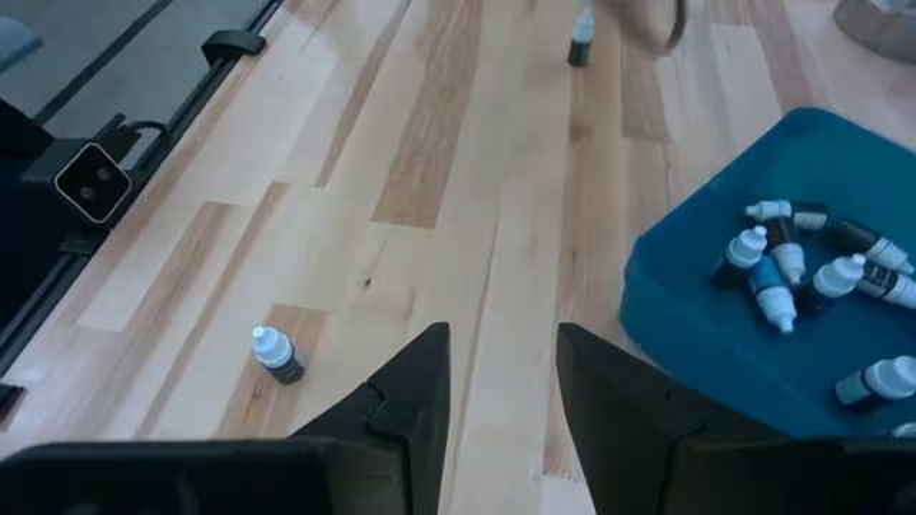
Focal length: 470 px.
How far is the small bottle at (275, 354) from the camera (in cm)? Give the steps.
Actual size ≈ 1.8 cm
Endpoints: (264, 366), (290, 341)
Apparent size = √((290 − 264)² + (366 − 341)²) = 36 px
Distance from the camera = focal length × actual size ÷ apparent size = 470 × 1.8 ÷ 36 = 23.5 cm
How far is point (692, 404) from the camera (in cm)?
6.7
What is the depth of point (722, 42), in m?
0.449
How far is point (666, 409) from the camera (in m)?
0.065
